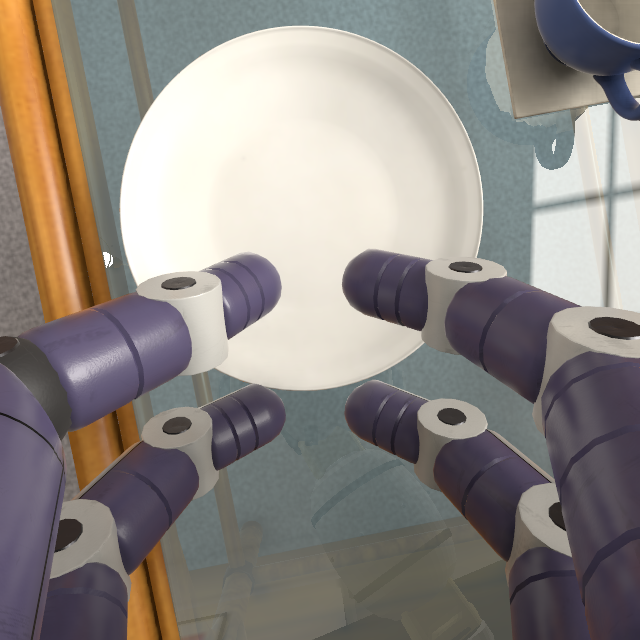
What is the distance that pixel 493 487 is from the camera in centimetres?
15.2

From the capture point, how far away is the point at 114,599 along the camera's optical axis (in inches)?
4.95

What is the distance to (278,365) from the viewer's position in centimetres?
27.2

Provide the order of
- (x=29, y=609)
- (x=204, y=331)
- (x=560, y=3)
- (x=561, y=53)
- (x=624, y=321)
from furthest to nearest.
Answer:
1. (x=561, y=53)
2. (x=560, y=3)
3. (x=204, y=331)
4. (x=624, y=321)
5. (x=29, y=609)

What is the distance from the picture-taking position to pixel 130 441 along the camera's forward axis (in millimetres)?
291

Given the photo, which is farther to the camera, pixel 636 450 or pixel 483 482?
pixel 483 482

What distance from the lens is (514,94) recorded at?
284 millimetres

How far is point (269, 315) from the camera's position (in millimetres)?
279

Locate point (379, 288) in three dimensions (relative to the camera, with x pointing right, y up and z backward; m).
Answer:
(0.021, 0.011, -0.169)

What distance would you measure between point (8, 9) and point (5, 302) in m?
0.524

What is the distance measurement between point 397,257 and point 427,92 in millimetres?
144

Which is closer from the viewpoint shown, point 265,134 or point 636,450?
point 636,450

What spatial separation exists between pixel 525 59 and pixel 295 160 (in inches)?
5.82

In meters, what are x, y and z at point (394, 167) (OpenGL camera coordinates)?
(0.043, 0.088, -0.279)

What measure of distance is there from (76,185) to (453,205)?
0.221m

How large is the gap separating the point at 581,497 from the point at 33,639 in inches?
3.24

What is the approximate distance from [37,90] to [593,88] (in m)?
0.326

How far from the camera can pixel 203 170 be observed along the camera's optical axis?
276 millimetres

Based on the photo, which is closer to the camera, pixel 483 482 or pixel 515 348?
pixel 515 348

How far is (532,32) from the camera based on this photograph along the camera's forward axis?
28.4 cm

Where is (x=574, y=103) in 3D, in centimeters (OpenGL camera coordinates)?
(15.0, 12.7, -28.5)

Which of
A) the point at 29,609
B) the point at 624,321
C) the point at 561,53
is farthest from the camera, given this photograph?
the point at 561,53

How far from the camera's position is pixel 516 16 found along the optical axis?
0.283 metres
